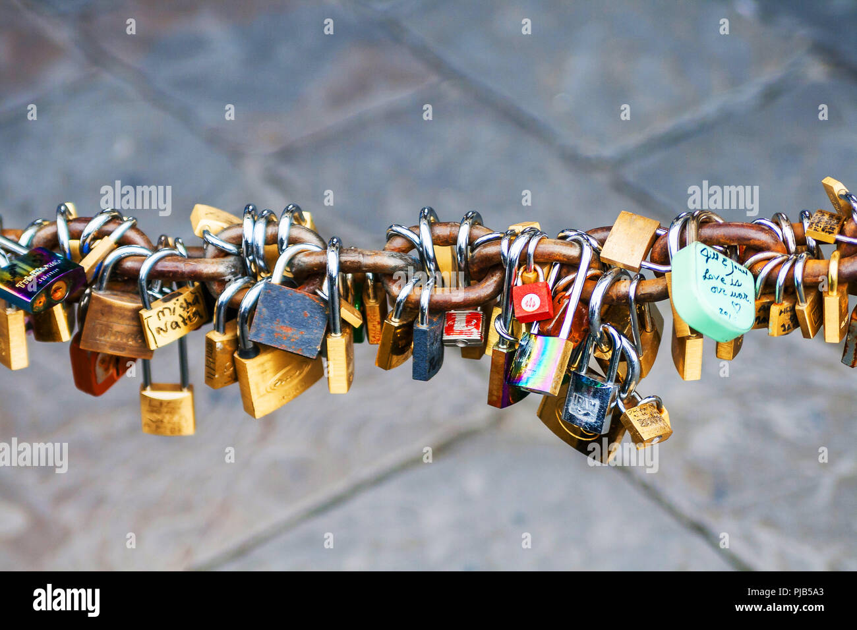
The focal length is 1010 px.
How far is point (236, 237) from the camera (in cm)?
49.0
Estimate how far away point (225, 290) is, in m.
0.487
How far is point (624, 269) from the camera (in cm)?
46.8
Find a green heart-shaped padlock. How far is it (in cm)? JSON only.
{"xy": [712, 292], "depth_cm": 43.2}
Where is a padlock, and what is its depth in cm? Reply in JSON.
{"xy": [502, 328], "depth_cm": 48.9}
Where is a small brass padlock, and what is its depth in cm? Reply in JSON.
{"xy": [223, 339], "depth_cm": 50.3}
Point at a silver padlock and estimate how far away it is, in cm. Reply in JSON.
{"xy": [594, 387], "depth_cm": 49.7}
